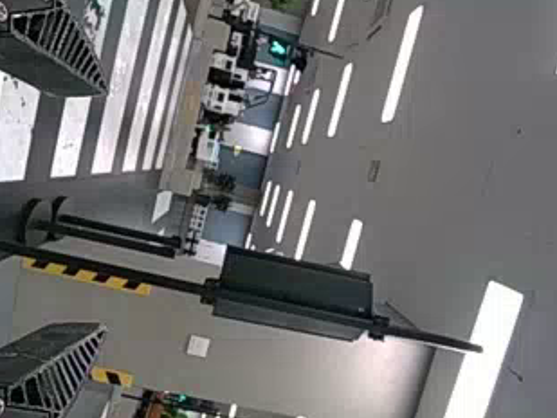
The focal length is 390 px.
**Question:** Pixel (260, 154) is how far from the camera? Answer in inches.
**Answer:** around 456.4 in

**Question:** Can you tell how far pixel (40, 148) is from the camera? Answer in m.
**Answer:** around 2.041 m

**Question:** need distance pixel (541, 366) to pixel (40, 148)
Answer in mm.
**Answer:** around 2697 mm

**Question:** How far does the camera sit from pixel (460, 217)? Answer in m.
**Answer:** around 2.659 m

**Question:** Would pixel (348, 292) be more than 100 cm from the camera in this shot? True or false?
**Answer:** true

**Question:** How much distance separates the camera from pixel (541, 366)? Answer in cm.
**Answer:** around 182.1 cm

